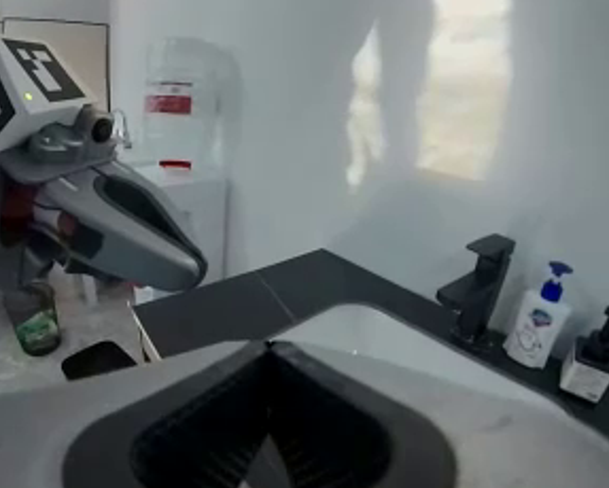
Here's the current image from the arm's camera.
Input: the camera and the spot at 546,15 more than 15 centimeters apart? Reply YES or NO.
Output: YES
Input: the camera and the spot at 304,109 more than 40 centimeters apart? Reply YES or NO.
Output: YES
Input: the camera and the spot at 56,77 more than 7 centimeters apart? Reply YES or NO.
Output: YES
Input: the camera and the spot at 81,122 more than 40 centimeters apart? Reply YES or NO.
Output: NO
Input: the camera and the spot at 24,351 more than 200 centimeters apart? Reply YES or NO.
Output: NO
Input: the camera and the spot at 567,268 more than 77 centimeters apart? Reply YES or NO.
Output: NO
